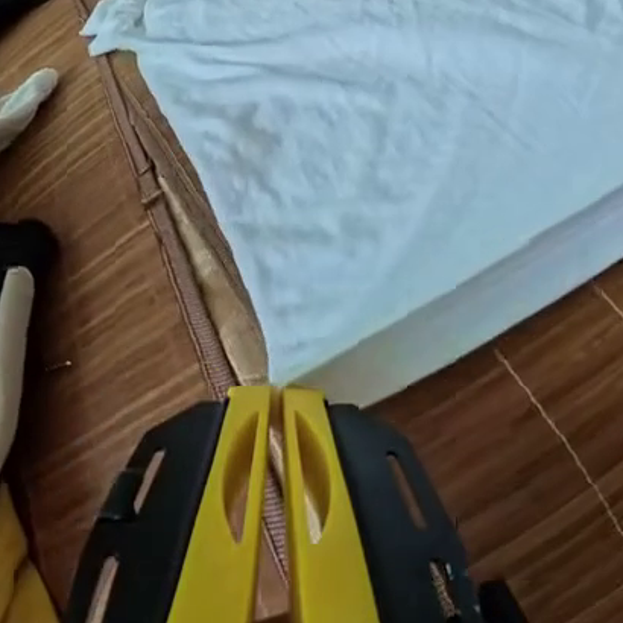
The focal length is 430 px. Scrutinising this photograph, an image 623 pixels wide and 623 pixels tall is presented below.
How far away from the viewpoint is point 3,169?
15.68 inches

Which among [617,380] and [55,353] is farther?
[55,353]

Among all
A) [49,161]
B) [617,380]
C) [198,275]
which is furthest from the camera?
[49,161]

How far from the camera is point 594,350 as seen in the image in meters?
0.163

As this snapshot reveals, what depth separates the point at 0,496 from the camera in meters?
0.193

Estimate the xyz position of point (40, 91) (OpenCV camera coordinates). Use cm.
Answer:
(-30.2, -27.4, 41.5)

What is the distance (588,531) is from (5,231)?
0.392 meters

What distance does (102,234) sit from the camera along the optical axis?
0.926 ft

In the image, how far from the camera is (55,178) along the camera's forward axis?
1.124 feet

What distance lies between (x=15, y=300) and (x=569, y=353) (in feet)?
0.998

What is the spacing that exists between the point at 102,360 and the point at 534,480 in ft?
0.752

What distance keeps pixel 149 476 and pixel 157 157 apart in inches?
10.87

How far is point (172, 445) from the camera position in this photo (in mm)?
92

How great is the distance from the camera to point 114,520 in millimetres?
70

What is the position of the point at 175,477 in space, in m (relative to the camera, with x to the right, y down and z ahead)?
(-0.029, 0.034, 0.083)

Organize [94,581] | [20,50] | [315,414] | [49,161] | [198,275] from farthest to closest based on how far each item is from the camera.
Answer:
[20,50] > [49,161] > [198,275] > [315,414] > [94,581]

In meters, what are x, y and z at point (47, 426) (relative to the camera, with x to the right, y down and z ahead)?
(-0.160, 0.064, 0.223)

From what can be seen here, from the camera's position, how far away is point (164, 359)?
0.219m

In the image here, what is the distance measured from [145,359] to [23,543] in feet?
0.429

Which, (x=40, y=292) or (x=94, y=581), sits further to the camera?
(x=40, y=292)

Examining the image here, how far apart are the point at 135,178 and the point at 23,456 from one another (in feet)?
0.687

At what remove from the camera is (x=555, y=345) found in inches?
6.66

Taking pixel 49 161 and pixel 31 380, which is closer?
pixel 31 380
